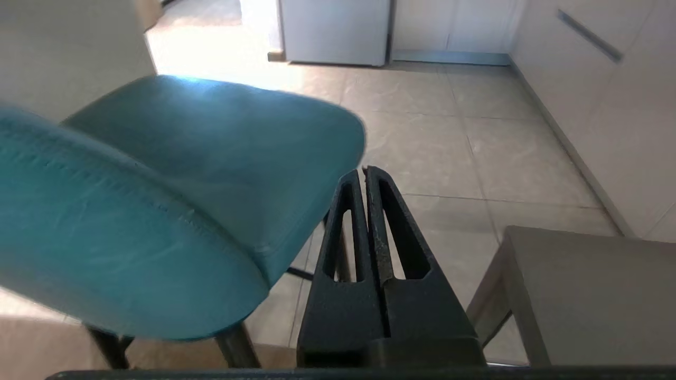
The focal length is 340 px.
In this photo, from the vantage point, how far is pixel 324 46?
2.01m

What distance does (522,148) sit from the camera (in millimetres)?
1463

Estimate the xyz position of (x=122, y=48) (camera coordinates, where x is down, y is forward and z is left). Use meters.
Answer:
(-0.379, 0.879, 0.569)

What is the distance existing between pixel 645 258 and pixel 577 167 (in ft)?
3.99

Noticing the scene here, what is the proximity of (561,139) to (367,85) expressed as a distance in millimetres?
991

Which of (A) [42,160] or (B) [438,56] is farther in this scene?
(B) [438,56]

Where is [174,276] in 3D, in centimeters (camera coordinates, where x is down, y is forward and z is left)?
(5.5, 22.1, 10.9)

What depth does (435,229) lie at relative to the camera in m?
1.12

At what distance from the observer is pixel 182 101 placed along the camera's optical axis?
0.52m

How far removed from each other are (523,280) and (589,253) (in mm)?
85

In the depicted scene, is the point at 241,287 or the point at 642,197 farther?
the point at 642,197

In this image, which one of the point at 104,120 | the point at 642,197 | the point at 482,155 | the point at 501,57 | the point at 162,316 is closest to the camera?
the point at 162,316

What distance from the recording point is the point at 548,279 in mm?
331

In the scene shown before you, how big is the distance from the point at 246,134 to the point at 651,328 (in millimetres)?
469

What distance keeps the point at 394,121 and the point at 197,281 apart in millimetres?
1484

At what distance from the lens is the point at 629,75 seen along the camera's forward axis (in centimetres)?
103.9

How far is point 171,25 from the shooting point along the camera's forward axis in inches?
104.33

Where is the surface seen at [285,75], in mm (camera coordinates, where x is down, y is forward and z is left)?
(-696, 1995, 322)

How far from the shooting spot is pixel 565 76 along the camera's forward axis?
1400 mm

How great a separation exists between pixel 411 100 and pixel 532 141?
0.61 metres

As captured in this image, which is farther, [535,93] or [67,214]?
[535,93]

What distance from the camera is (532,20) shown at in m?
1.70

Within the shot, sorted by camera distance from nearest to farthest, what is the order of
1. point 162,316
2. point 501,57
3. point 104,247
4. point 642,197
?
1. point 104,247
2. point 162,316
3. point 642,197
4. point 501,57
